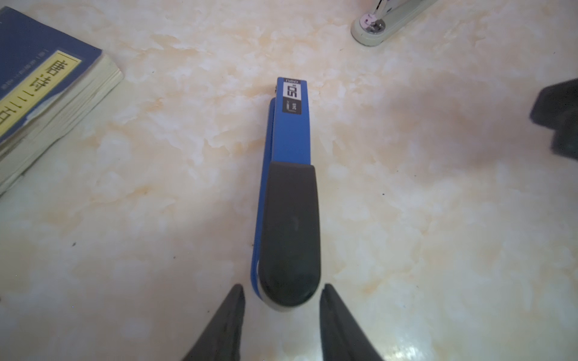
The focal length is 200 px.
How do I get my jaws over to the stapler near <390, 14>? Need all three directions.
13 centimeters right, then 14 centimeters up, then 22 centimeters forward.
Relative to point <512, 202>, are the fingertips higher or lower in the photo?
Lower.
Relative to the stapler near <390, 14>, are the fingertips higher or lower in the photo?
Lower.
